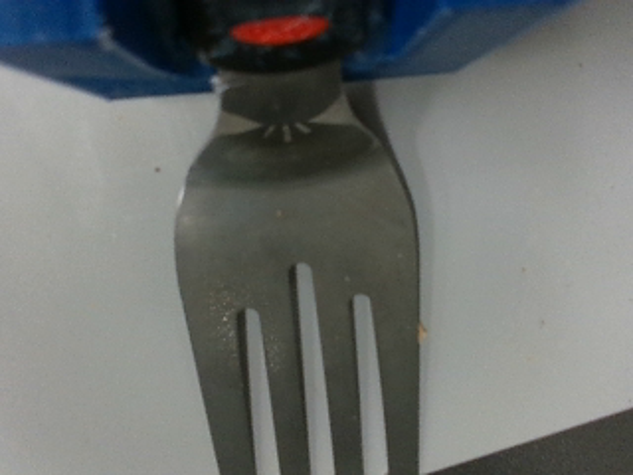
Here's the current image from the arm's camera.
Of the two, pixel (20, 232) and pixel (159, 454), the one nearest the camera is pixel (20, 232).
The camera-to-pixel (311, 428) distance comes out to 0.125 meters.
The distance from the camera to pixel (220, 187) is 0.088 meters.
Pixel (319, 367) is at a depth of 0.119 meters.
